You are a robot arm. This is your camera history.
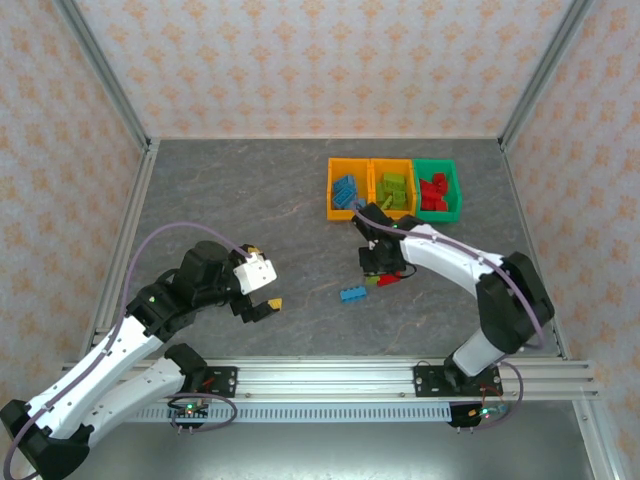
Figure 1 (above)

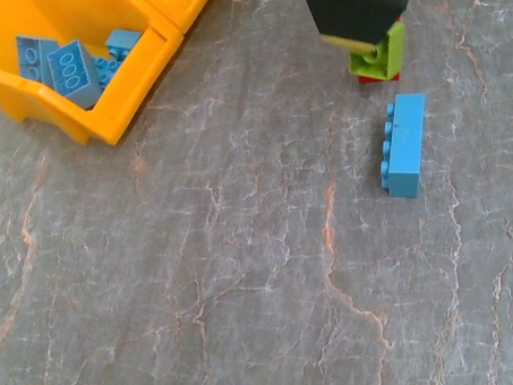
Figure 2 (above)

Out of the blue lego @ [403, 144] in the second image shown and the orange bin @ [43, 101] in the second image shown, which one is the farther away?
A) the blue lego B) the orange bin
B

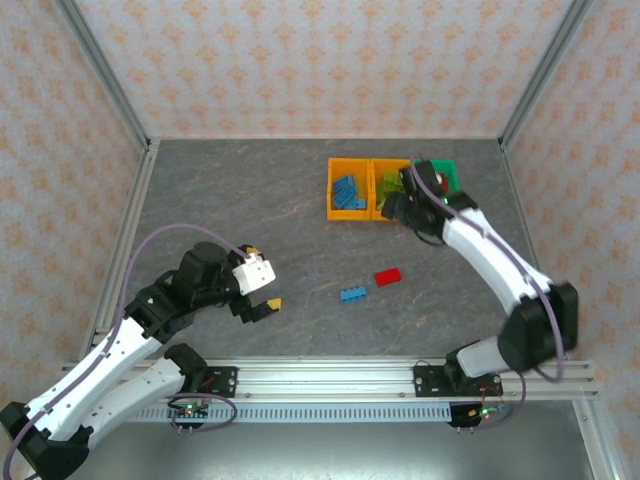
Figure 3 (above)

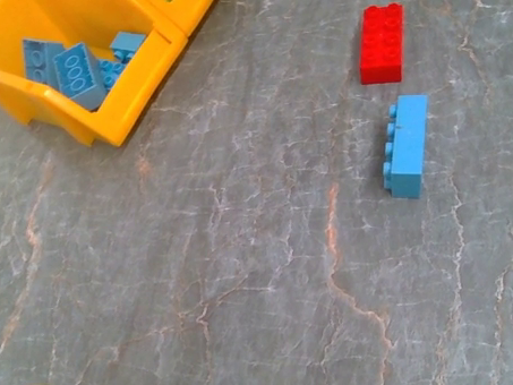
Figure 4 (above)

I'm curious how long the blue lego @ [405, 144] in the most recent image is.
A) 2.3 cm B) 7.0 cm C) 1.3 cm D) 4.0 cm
B

